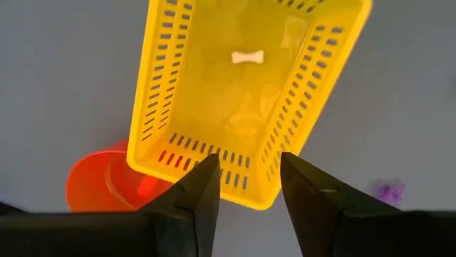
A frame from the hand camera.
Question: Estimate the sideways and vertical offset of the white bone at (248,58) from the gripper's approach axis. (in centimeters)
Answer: Shift 0.7 cm right and 4.3 cm up.

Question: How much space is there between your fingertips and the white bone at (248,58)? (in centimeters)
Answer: My estimate: 10.5 cm.

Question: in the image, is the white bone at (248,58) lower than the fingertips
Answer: No.

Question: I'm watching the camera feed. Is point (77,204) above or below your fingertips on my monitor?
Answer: In the photo, point (77,204) is below the fingertips.

